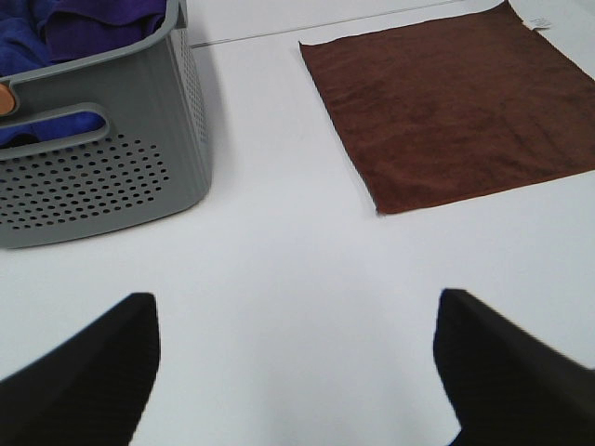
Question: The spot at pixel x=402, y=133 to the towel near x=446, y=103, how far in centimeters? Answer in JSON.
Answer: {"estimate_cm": 8.1}

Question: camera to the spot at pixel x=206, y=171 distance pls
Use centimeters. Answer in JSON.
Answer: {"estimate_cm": 47.5}

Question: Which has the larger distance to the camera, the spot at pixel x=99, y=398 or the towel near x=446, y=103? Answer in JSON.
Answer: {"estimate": "towel near x=446, y=103"}

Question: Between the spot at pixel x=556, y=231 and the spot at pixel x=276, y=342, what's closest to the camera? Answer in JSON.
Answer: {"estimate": "spot at pixel x=276, y=342"}

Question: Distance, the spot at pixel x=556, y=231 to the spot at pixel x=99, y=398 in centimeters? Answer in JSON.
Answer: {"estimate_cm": 45.2}

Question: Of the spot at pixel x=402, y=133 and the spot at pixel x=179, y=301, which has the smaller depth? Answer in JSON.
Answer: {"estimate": "spot at pixel x=179, y=301"}

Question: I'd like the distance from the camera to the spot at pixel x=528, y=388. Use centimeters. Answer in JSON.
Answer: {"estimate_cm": 7.9}

